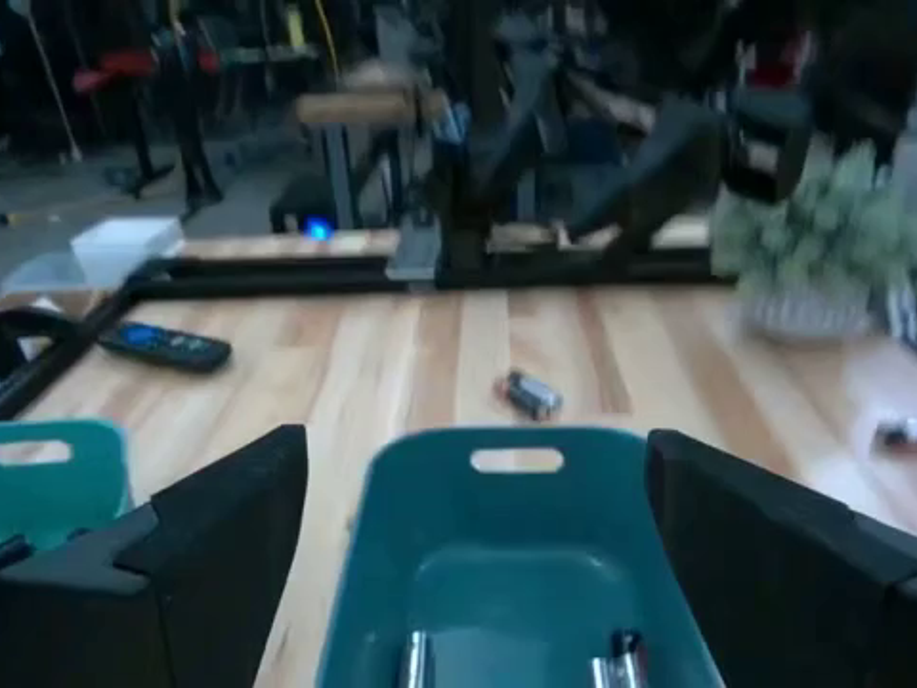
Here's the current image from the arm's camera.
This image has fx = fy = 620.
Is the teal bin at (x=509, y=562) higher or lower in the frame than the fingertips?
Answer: In the frame, the teal bin at (x=509, y=562) appears lower than the fingertips.
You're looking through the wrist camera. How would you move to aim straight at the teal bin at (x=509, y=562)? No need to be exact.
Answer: Approximately 4 cm to the right and 17 cm down.
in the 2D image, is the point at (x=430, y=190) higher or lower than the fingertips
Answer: The point at (x=430, y=190) is higher in the 2D image.
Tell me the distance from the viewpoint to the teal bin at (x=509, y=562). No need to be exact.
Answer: About 34 cm from the camera.
